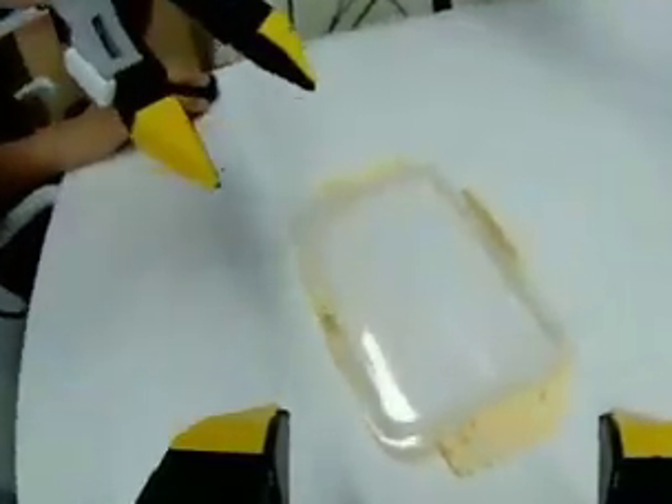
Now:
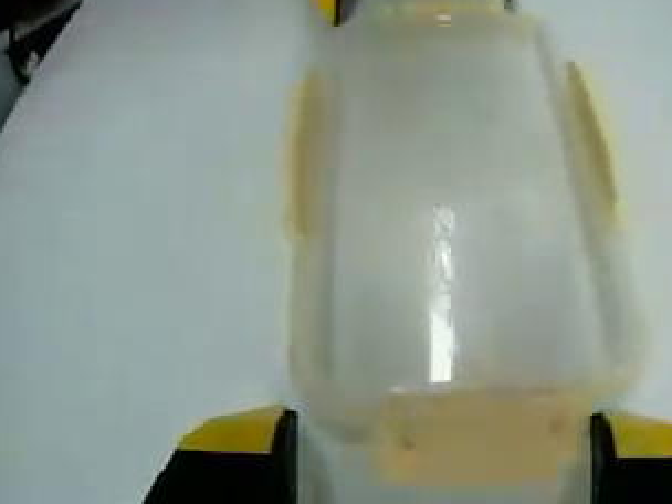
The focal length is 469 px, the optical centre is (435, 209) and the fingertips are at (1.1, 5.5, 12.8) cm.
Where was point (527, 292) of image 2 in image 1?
[490, 334]
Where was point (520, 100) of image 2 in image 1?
[439, 226]
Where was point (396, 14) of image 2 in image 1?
[328, 190]
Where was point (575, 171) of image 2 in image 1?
[490, 250]
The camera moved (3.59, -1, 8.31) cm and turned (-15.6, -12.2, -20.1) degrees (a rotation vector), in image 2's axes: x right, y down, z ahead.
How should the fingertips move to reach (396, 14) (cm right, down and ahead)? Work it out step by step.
In image 1: (328, 190)
Lens distortion: small
With the camera's turn undone = (328, 190) rotated by (15.6, 12.2, 20.1) degrees = (461, 42)
Parallax in x = 461 − 396 = 65 px
Pixels from centre = 461 − 435 = 26 px
Depth = (focal length × move right − pixels from centre × move ahead) / parallax = (469 × 3.59 − 26 × 8.31) / 65 = (1683.71 − 216.06) / 65 = 1467.65 / 65 = 22.6 cm
Right of the camera ≈ -2.0 cm
Down from the camera ≈ -10.0 cm
Offset = (right, down, depth) − fingertips = (-2.0, -10.0, 22.6) − (1.1, 5.5, 12.8) = (-3.1, -15.5, 9.8) cm
Between the fingers? no
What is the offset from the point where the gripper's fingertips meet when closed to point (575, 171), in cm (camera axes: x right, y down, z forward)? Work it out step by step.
In image 1: (490, 250)
Lens distortion: too large to triangulate
Depth by eye ≈ 17.4 cm
Right of the camera ≈ 5.4 cm
Down from the camera ≈ -1.5 cm
Offset = (right, down, depth) − fingertips = (5.4, -1.5, 17.4) − (1.1, 5.5, 12.8) = (4.3, -7.0, 4.6) cm
Between the fingers? no
